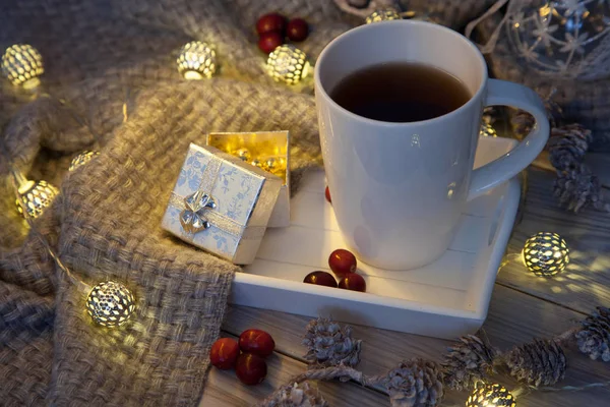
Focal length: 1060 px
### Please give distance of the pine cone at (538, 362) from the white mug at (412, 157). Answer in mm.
Approximately 117 millimeters.

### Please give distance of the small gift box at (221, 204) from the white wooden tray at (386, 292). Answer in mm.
Approximately 99 millimeters.

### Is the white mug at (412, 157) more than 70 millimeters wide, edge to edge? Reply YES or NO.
YES

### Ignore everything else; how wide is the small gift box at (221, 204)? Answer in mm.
About 55 millimeters, judging by the image.

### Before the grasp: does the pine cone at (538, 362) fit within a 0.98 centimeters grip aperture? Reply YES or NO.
NO

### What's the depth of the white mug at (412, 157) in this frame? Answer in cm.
I'd say 49.4 centimeters.

